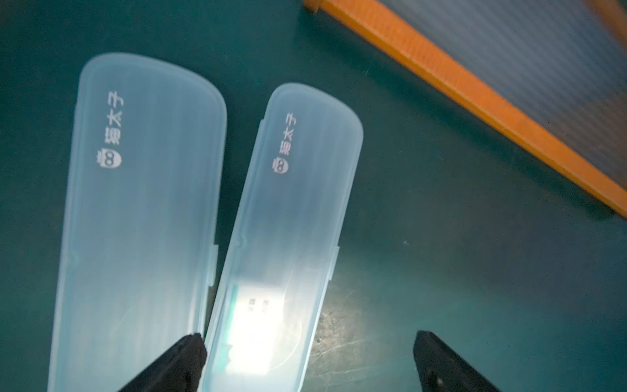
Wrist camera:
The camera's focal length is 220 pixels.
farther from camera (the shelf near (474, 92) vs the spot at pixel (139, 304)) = The shelf near (474, 92)
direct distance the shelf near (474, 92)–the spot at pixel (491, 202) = 11.1 centimetres
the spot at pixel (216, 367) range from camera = 15.4 centimetres
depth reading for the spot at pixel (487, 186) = 22.6 centimetres
